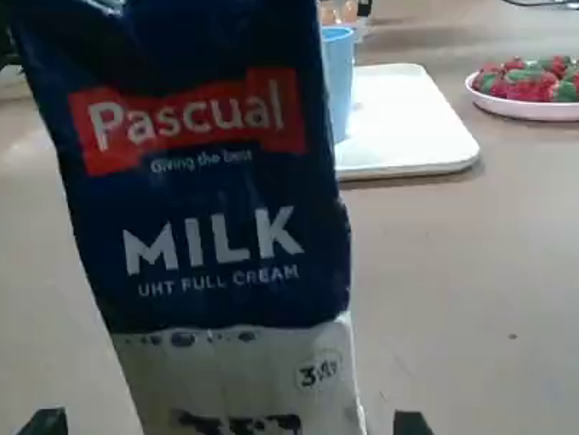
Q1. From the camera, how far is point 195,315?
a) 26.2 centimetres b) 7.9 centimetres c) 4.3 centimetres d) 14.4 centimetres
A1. d

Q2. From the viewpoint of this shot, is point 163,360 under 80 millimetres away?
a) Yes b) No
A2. b

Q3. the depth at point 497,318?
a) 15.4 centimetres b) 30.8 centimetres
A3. b

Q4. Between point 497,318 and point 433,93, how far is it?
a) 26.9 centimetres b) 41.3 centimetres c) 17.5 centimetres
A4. b

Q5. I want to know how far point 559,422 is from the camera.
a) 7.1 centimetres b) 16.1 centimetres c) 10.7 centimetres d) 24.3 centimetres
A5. d

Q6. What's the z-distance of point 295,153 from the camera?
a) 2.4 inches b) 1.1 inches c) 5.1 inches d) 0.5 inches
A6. c

